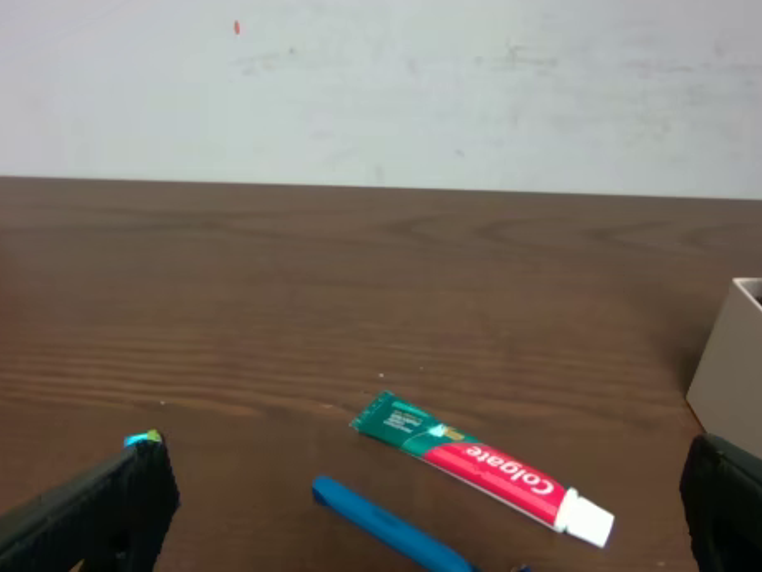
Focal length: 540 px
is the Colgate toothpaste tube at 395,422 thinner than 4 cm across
yes
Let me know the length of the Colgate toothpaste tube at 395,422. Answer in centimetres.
14.4 cm
